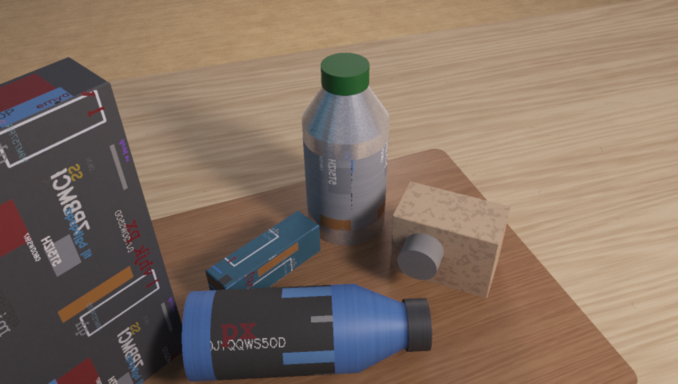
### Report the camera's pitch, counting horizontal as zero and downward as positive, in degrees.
41

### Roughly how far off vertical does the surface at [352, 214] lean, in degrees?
0

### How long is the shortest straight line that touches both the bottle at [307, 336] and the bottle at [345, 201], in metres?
0.065

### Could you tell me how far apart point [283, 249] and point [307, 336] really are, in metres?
0.085

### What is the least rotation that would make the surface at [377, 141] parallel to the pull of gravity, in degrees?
1

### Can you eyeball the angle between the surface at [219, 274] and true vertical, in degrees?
89

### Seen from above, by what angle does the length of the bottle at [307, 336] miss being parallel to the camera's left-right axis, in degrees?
3

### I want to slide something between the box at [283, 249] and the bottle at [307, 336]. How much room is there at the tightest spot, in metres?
0.008

